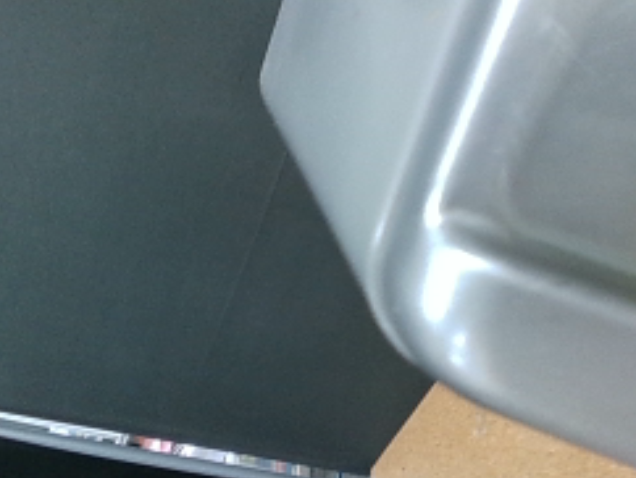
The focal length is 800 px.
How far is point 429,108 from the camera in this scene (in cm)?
9.8

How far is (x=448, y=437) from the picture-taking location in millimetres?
605

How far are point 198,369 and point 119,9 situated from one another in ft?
0.953

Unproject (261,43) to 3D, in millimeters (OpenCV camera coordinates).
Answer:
(-34, -117, 480)

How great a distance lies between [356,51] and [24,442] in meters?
0.625

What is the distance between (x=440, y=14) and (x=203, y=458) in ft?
2.134

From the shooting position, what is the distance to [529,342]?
86 millimetres

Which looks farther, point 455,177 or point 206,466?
point 206,466

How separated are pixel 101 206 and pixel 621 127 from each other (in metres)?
0.489

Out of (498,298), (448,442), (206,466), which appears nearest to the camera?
(498,298)

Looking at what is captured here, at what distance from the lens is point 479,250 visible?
0.089 meters

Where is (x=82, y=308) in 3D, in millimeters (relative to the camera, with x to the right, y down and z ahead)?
(-173, 51, 595)

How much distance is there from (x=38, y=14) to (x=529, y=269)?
44.2cm

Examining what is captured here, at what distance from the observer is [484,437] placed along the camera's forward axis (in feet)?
1.814

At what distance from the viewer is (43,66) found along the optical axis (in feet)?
1.591

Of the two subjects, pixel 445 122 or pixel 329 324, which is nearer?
pixel 445 122

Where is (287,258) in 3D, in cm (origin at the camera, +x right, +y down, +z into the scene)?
(-2.2, 1.4, 57.4)

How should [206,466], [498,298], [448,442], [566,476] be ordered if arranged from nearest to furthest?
1. [498,298]
2. [566,476]
3. [448,442]
4. [206,466]

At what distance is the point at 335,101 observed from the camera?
5.75 inches

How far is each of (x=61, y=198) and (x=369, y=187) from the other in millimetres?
462

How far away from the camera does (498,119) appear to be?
0.089 m

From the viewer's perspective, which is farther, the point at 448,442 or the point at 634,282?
the point at 448,442

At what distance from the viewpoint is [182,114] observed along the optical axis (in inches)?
19.89
